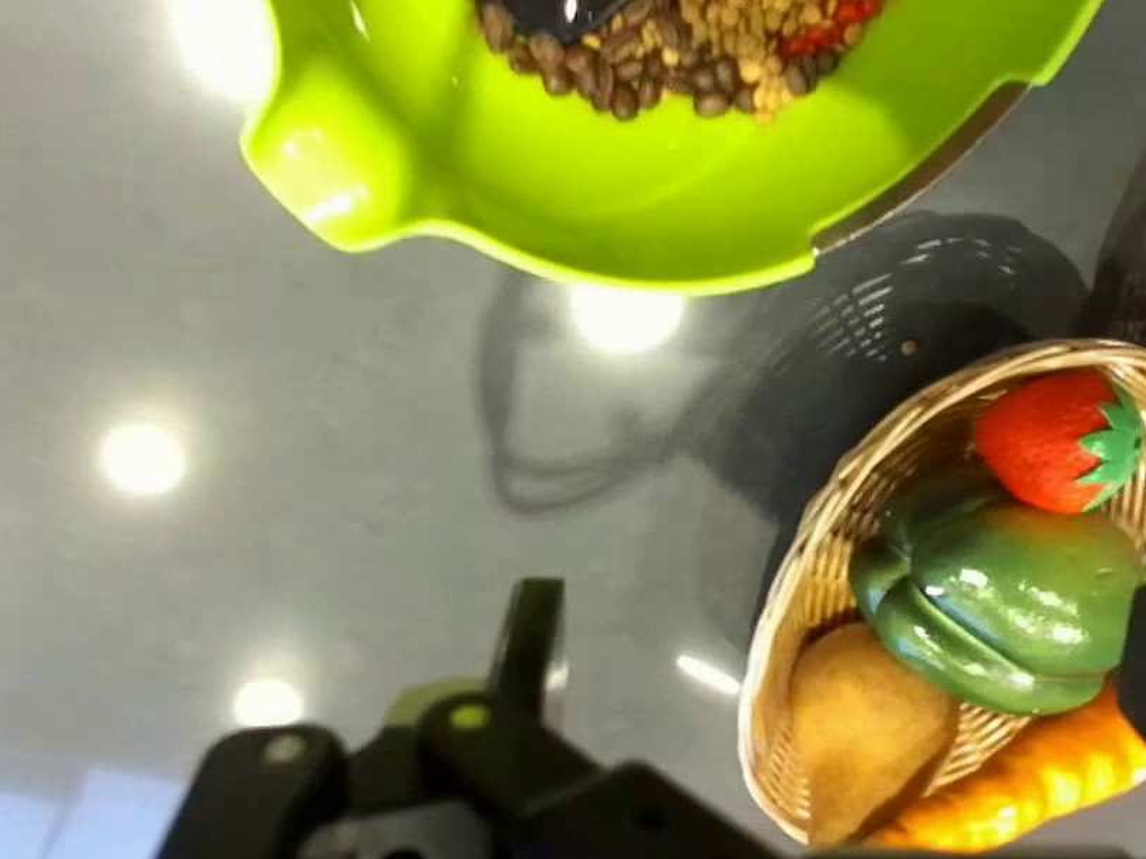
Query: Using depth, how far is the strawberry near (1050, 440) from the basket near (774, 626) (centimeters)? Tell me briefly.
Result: Around 10.7 cm, point to point.
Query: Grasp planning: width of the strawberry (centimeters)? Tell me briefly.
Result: About 4.6 cm, judging by the image.
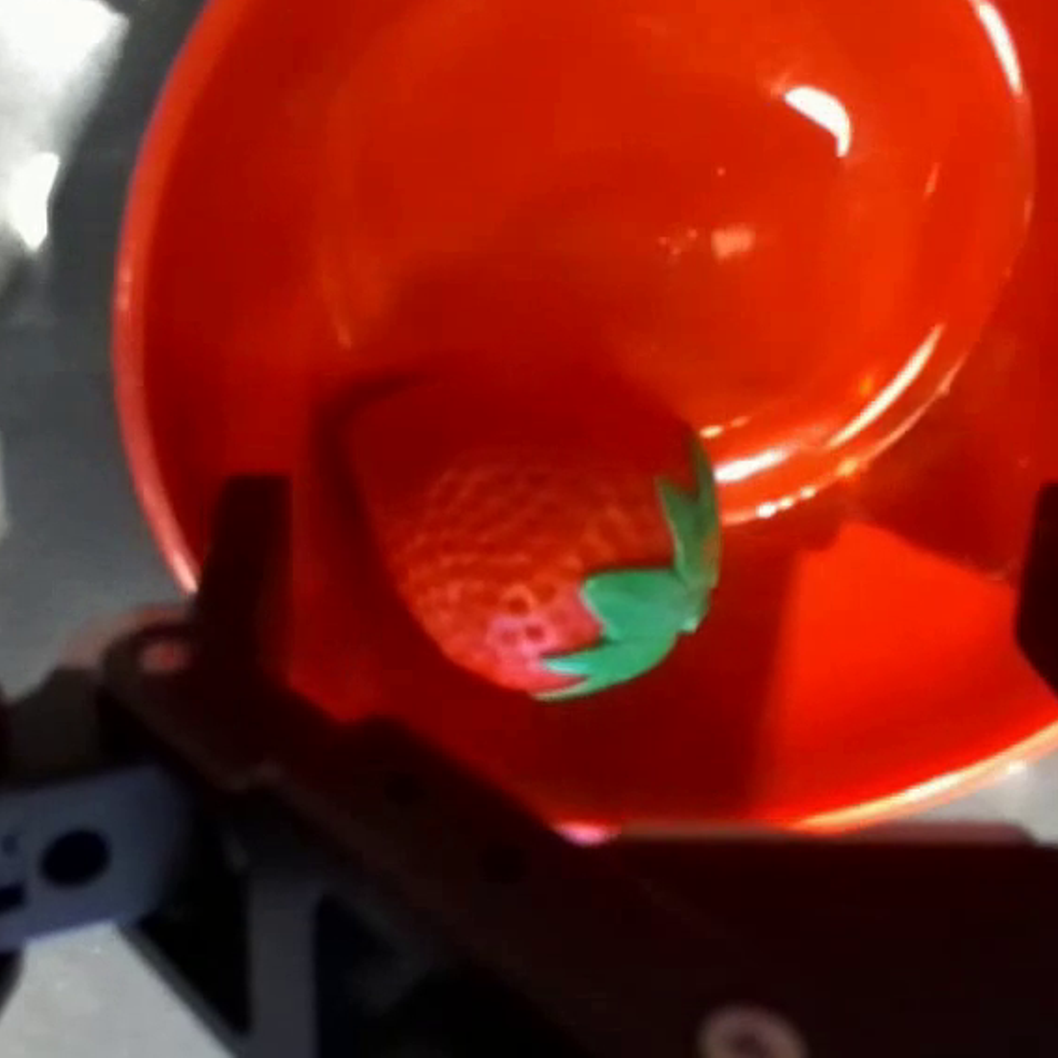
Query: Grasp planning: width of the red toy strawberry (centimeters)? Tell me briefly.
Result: About 4.6 cm, judging by the image.
